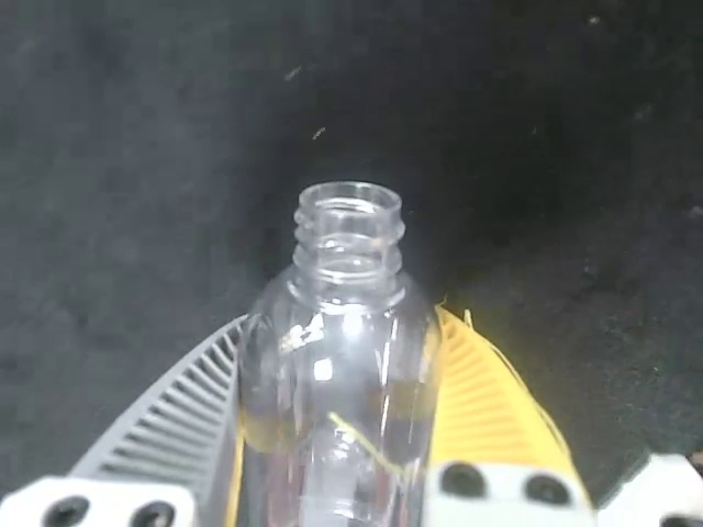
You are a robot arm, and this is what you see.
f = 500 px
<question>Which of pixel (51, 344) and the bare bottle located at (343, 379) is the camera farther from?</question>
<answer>pixel (51, 344)</answer>
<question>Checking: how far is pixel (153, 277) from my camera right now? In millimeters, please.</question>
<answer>125mm</answer>
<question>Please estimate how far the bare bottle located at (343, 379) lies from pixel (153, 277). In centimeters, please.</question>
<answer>5.8cm</answer>
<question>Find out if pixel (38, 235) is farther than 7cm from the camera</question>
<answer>yes</answer>
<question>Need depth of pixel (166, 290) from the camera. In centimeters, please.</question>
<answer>12.7cm</answer>
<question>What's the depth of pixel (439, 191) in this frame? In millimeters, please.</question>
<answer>119mm</answer>
